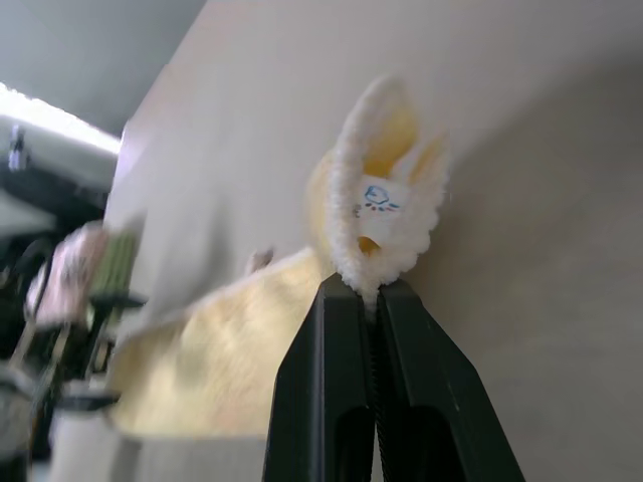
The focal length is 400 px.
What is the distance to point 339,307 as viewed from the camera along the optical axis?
0.074 metres

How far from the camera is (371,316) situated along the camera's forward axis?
0.261 feet

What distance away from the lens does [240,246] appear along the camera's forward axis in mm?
345

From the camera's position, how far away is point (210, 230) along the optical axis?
15.77 inches

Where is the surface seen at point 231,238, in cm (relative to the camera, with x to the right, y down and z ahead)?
(-7.8, -0.3, 36.3)

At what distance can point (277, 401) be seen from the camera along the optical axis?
62 mm

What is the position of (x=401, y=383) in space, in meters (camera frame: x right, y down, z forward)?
(0.013, 0.022, 0.062)

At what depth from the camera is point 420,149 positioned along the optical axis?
12.3 centimetres

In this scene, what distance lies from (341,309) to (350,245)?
0.062 feet

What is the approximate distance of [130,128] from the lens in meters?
0.874

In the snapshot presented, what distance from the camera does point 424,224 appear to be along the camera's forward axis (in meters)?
0.106

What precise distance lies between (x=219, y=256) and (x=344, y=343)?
0.318 meters

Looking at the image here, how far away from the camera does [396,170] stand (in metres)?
0.120

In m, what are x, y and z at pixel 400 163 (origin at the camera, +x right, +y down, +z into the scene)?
(0.026, -0.024, 0.121)
